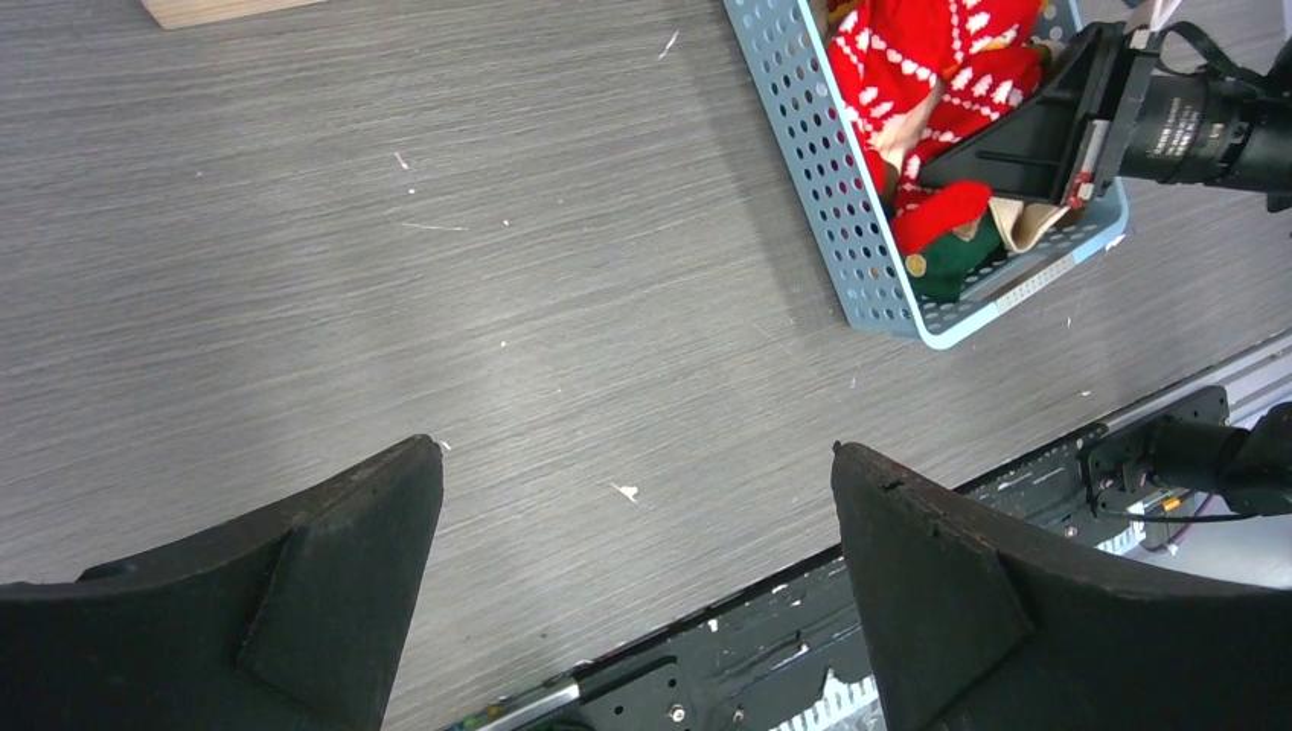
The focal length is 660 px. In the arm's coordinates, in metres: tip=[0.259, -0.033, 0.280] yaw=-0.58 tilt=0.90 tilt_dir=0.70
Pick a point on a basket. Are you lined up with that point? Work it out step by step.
Basket: pixel (782, 46)
Going straight down, the gripper lands at: (489, 387)
Gap right in the image ~ 0.166 m
Gap up in the image ~ 0.207 m
Image right, in the arm's axes = (cos(yaw), sin(yaw)) = (cos(-0.58), sin(-0.58)) = (0.836, -0.548)
Image up, in the arm's axes = (-sin(yaw), cos(yaw)) = (0.548, 0.836)
Move = gap right * image right + gap up * image up = 0.166 * (0.836, -0.548) + 0.207 * (0.548, 0.836) = (0.252, 0.082) m
Goal = tip + move = (0.259, -0.033) + (0.252, 0.082) = (0.511, 0.049) m
Length of the move = sqrt(0.252**2 + 0.082**2) = 0.265 m
Lined up (within 0.02 m)? 0.265 >= 0.02, so no
